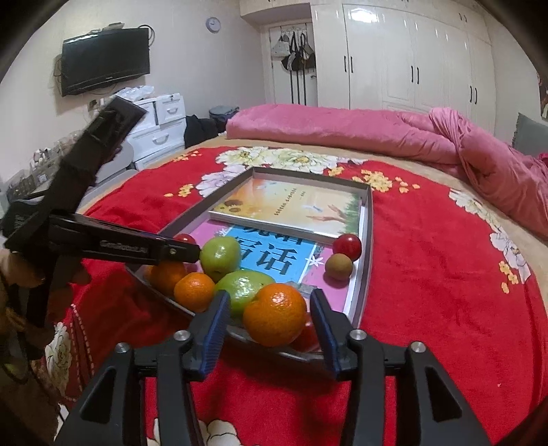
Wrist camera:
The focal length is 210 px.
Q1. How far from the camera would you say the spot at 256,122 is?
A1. 74.6 cm

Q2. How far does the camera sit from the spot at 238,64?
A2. 209.1 cm

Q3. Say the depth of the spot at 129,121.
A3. 10.1 cm

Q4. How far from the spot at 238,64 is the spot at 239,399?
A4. 321.5 cm

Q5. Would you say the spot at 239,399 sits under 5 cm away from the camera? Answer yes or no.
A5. No

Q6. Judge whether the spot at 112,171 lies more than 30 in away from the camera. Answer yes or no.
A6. Yes

